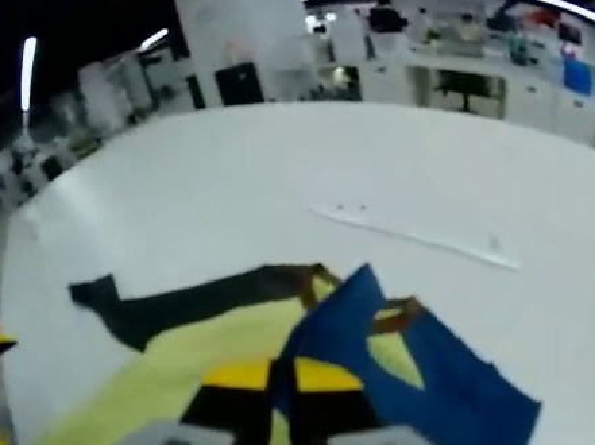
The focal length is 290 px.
Question: Determine whether the surface at (274, 4) is positioned at a distance of less than 380 cm from the camera.
Answer: Yes.

Question: between the surface at (65, 343) and the surface at (509, 166) which is further from camera
Answer: The surface at (509, 166) is the farther one.

Question: Depth of the surface at (87, 96) from the viewer in centimeters?
Answer: About 376.5 cm from the camera.

Question: the surface at (418, 302) further from lens than the surface at (234, 300)
Answer: No.

Question: Determine whether the surface at (99, 359) is positioned at a distance of less than 12 cm from the camera.
Answer: No.

Question: Tell me the distance between the surface at (87, 96) and the surface at (418, 302). (in centimeters)
Answer: It's about 581.8 cm.

